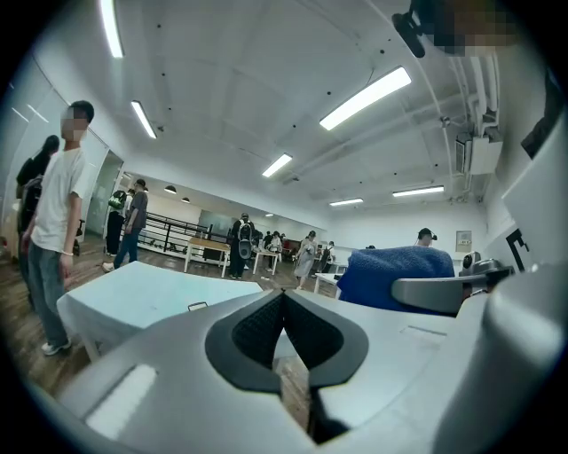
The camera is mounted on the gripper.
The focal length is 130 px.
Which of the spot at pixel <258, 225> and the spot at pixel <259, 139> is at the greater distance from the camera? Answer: The spot at pixel <258, 225>.
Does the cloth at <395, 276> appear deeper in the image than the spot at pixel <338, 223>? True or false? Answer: False.
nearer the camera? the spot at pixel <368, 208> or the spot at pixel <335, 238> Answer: The spot at pixel <368, 208>.
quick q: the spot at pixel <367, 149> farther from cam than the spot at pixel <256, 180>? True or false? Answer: False.
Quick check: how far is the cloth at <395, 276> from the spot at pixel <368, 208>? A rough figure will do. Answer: 5.9 meters.
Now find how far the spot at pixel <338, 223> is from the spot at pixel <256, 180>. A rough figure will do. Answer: 4.1 meters.
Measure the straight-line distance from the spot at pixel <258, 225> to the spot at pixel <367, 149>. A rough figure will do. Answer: 5.7 meters.
